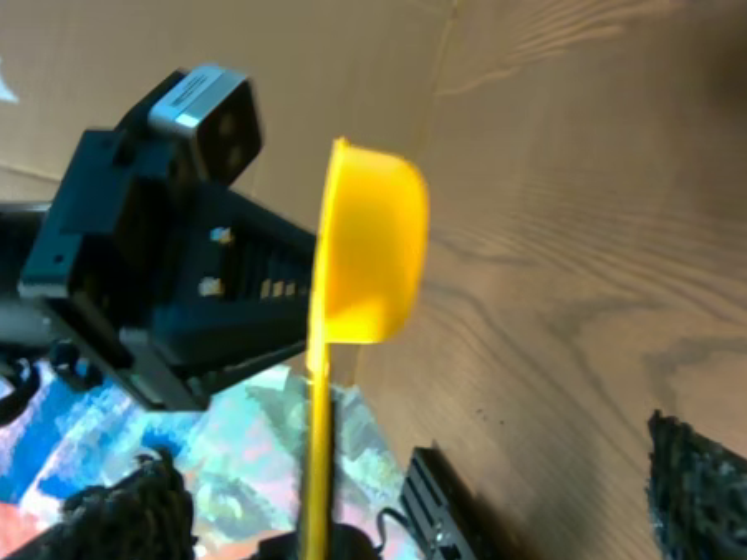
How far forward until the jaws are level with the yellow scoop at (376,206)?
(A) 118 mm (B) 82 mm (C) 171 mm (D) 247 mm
B
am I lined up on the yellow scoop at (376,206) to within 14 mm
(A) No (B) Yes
A
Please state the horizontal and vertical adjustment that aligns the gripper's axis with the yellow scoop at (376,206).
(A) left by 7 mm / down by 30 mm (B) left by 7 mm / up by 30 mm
B
